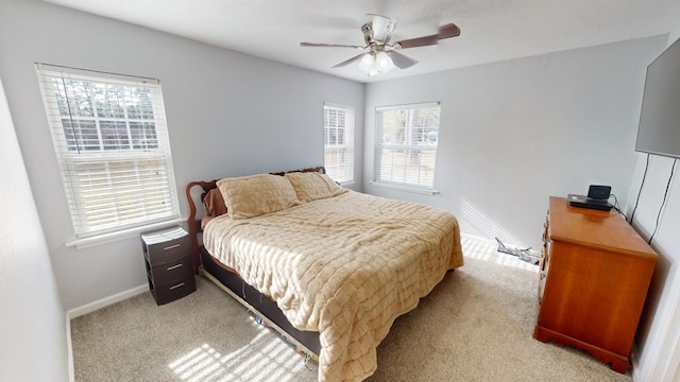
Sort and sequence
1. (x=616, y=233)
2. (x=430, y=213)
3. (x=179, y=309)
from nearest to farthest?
(x=616, y=233) < (x=179, y=309) < (x=430, y=213)

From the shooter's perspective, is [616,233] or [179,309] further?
[179,309]

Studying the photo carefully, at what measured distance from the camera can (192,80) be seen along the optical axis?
8.14 ft

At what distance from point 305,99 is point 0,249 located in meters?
3.16

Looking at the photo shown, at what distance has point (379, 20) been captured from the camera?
6.19 ft

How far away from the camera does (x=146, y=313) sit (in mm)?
2092

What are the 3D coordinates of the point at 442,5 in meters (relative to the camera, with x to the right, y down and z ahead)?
(0.70, -1.27, 1.77)

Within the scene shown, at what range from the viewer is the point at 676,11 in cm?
183

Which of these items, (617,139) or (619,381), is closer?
(619,381)

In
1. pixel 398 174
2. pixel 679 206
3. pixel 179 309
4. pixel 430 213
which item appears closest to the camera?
pixel 679 206

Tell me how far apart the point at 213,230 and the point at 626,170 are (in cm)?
397

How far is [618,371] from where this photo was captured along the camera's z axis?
62.5 inches

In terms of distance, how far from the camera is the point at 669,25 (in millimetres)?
2047

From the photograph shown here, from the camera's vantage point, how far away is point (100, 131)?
206cm

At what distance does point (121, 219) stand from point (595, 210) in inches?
161

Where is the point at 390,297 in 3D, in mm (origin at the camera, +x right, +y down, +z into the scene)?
(314, 664, 1601)

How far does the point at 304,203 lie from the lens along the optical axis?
9.75 ft

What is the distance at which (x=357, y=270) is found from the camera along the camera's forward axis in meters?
1.51

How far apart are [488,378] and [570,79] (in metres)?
2.96

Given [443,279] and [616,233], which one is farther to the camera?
[443,279]

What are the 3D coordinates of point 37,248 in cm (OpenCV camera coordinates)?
(-169, 32, 144)

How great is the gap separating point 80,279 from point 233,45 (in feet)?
8.05

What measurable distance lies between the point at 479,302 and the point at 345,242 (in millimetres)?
1376
